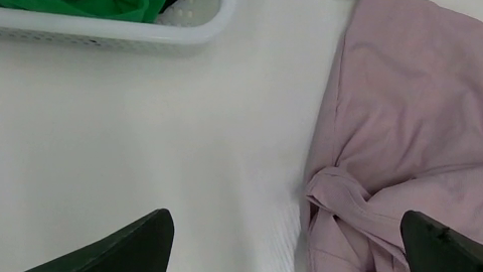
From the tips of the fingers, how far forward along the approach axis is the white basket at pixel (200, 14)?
Roughly 29.5cm ahead of the tips.
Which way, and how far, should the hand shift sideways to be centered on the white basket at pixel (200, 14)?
Approximately 9.6cm left.
